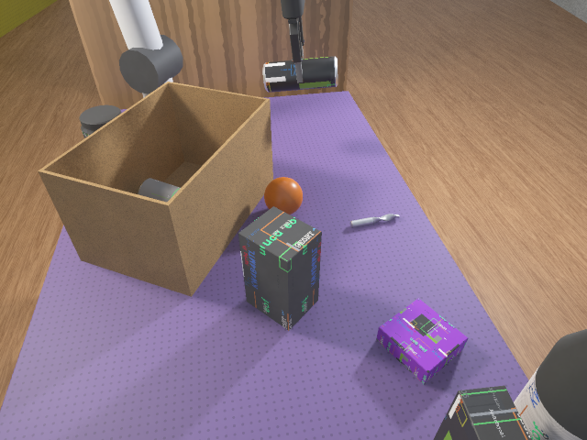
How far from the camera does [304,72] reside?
763 mm

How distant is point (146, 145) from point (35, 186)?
1530mm

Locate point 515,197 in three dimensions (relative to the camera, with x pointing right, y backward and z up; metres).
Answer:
(0.975, -1.889, 0.099)

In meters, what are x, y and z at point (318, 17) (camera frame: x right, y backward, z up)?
(0.062, -1.049, 0.494)

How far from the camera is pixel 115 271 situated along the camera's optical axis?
0.655 metres

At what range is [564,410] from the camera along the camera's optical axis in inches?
12.76

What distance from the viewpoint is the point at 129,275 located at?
0.645 meters

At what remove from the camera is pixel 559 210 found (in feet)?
5.978

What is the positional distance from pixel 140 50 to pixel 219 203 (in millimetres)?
400

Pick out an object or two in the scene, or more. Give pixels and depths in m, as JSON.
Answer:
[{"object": "box", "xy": [281, 266], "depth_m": 0.499}, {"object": "ball", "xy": [283, 194], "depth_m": 0.705}, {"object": "can", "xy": [311, 74], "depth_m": 0.763}]

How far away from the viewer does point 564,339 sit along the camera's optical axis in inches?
13.39

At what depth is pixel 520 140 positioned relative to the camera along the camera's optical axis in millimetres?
2248

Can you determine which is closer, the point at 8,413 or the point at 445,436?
the point at 445,436

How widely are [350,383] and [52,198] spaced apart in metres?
0.465

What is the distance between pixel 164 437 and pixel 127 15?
2.354ft

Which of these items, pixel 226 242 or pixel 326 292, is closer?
pixel 326 292

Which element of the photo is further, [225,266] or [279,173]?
[279,173]

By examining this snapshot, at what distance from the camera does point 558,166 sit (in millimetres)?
2069
